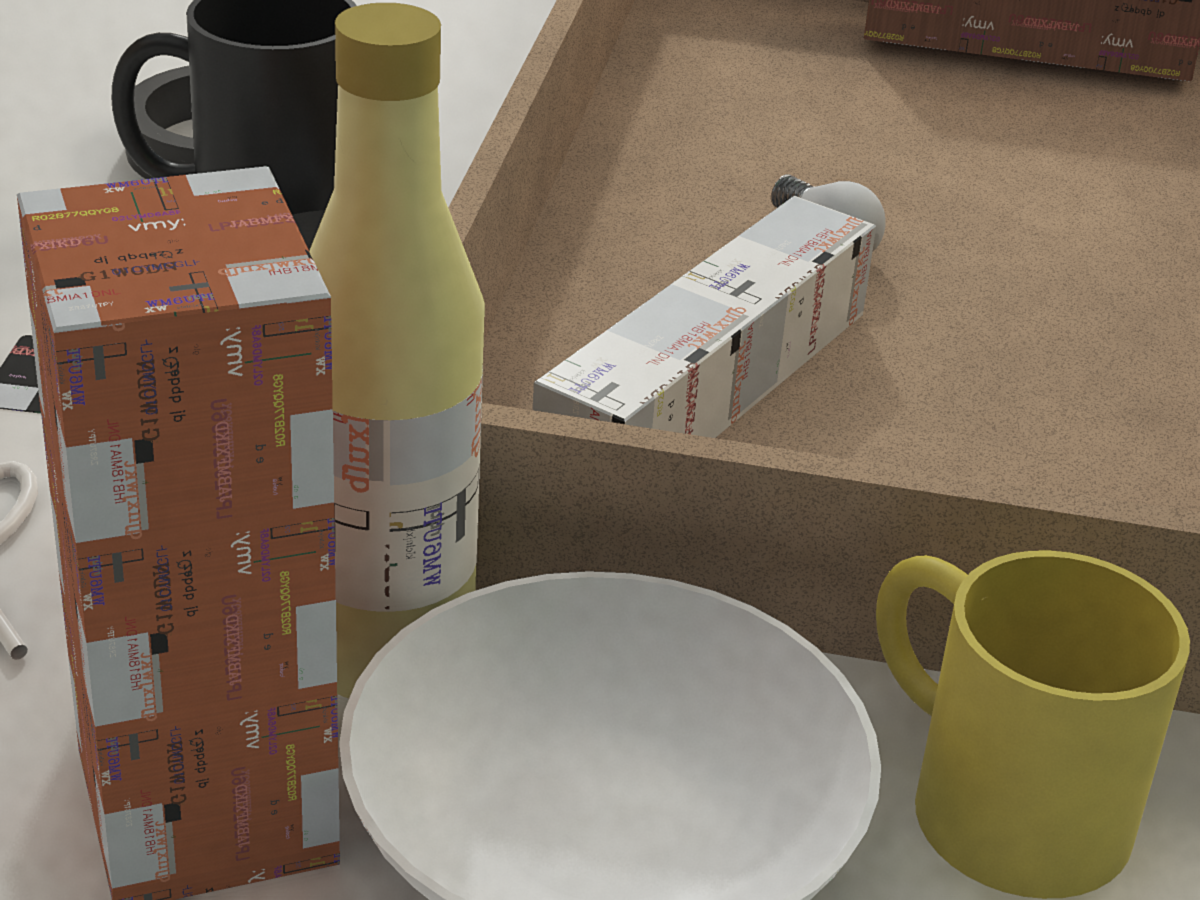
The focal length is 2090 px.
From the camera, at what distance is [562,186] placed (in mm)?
1007

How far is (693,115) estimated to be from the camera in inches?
42.52

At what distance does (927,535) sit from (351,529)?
19.3 centimetres

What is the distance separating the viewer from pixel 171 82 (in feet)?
3.378

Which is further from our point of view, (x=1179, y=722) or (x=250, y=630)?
(x=1179, y=722)

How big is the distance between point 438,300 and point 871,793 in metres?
0.196

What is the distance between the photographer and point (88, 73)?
1.085 meters

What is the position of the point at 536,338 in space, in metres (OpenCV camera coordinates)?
(-0.027, -0.048, 0.893)

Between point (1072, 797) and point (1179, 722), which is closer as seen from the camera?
point (1072, 797)

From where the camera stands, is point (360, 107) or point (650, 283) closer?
point (360, 107)

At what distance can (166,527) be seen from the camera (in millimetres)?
548

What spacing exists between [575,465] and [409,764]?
12.0 cm

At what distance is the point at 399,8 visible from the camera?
1.982 ft

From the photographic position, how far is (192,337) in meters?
0.518

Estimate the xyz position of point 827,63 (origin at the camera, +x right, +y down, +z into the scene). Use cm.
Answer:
(12.4, -21.1, 114.3)

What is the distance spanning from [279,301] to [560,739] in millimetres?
222

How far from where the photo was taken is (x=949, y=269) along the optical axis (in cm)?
96.3
